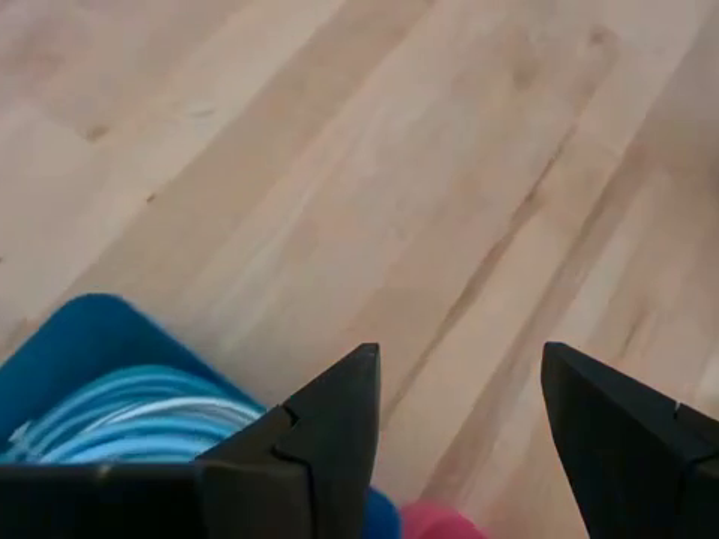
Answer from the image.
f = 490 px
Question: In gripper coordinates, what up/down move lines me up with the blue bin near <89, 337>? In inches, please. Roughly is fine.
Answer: 2 inches down.

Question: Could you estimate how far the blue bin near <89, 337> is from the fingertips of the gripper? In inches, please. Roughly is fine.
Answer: 8 inches.

